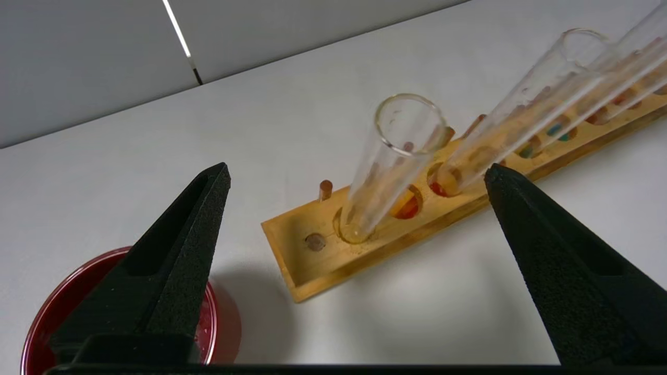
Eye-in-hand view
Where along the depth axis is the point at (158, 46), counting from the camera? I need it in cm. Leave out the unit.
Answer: 26.7
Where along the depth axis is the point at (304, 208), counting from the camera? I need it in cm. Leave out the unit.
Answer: 17.8
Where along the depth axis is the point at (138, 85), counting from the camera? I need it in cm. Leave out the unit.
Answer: 28.8
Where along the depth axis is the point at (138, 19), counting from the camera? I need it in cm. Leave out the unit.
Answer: 24.3
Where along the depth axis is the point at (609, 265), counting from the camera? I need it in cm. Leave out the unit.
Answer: 7.7
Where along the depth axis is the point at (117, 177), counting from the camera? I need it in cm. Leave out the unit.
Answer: 27.5
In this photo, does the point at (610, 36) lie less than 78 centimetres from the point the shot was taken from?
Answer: Yes.
